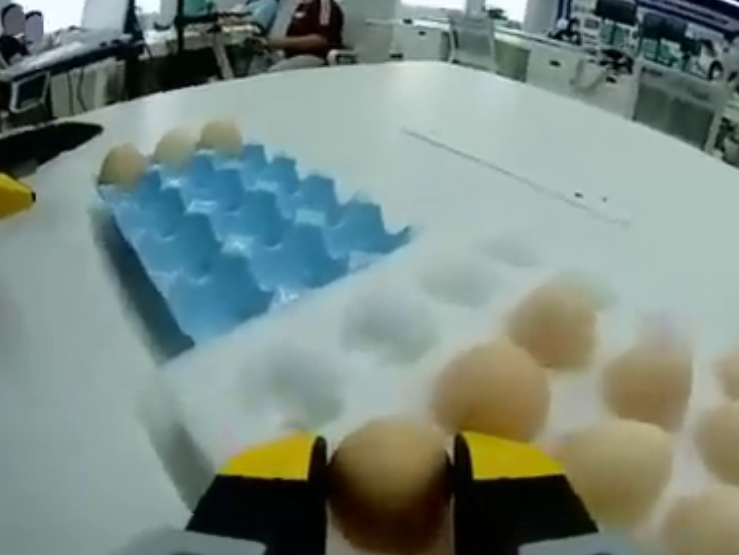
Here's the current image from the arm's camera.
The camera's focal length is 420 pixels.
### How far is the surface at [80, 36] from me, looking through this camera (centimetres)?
74

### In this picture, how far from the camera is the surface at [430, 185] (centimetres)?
38

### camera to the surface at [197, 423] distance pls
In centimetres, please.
14

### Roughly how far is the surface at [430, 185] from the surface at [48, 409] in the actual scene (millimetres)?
351

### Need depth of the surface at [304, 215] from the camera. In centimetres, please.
24

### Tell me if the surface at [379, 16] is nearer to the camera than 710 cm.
Yes.

